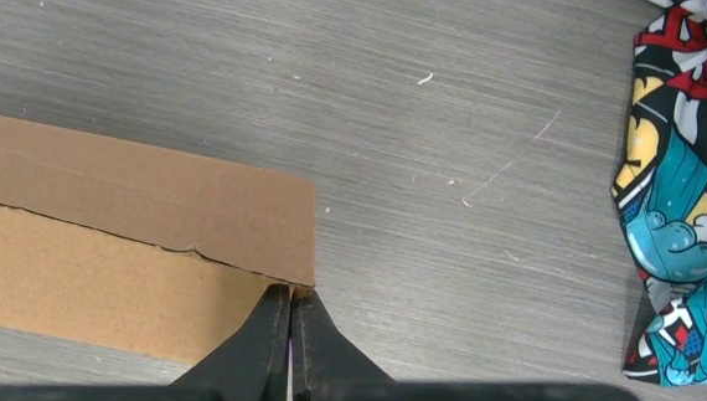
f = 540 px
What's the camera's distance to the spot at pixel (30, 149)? Around 15.9 centimeters
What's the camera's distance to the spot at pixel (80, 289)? Around 16.1 centimeters
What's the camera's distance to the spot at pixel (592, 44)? Around 40.3 centimeters
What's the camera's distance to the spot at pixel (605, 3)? Around 40.7 centimeters
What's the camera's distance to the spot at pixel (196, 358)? Around 16.7 centimeters
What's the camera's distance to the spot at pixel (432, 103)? Around 37.9 centimeters
